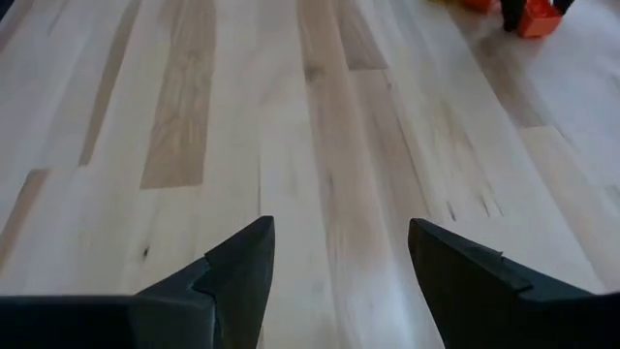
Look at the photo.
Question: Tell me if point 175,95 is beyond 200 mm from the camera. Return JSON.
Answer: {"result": true}

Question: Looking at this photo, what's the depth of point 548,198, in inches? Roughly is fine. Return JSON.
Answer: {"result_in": 9}

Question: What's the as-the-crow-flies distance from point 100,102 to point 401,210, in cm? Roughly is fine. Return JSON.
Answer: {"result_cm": 28}

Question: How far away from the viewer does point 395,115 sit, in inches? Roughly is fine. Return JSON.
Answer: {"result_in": 11}

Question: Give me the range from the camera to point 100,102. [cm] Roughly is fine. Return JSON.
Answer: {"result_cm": 28}

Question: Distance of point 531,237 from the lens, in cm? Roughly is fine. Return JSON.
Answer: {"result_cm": 22}

